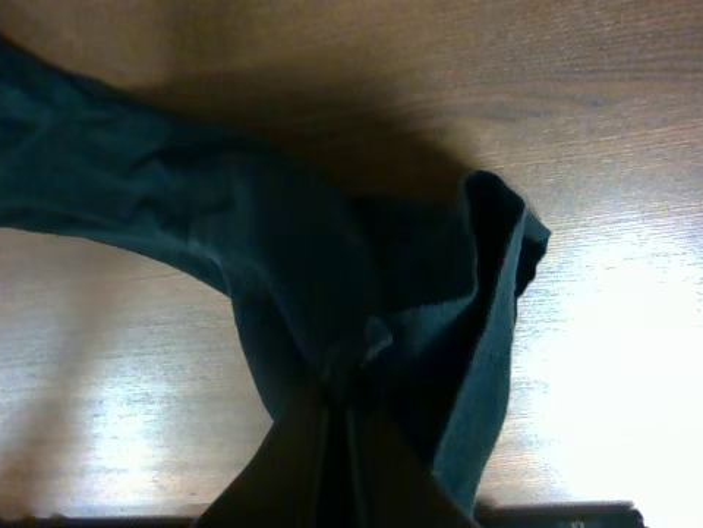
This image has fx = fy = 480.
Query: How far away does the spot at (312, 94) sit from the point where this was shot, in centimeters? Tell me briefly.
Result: From the lens, the spot at (312, 94) is about 31.2 cm away.
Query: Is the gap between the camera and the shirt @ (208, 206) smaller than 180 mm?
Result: no
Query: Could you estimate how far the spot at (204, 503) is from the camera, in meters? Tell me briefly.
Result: Along the camera's viewing axis, the spot at (204, 503) is 0.444 m out.
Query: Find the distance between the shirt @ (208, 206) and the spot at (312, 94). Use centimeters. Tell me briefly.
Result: The segment joining the shirt @ (208, 206) and the spot at (312, 94) has a length of 10.3 cm.
